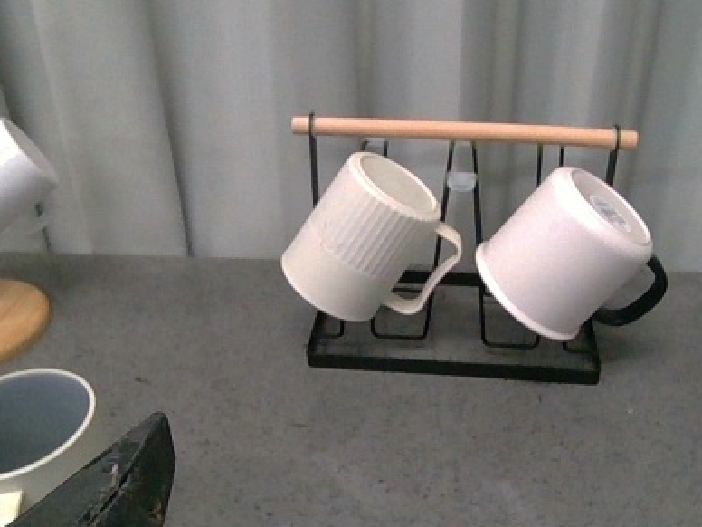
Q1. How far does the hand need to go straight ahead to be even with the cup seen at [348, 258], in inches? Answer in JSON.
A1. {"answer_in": 13.8}

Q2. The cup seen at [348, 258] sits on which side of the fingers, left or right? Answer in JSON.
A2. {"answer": "left"}

